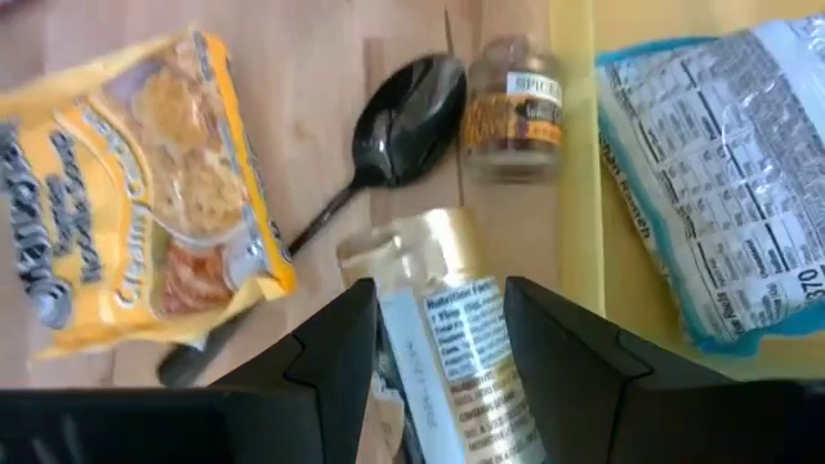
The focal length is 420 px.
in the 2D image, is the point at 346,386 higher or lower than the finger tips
lower
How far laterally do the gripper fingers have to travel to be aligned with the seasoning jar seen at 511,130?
right 1 inch
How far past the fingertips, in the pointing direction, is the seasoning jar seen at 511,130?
3 inches
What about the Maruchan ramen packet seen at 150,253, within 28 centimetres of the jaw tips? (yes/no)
yes
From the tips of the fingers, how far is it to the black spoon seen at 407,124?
4 inches
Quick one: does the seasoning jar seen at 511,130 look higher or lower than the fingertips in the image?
higher
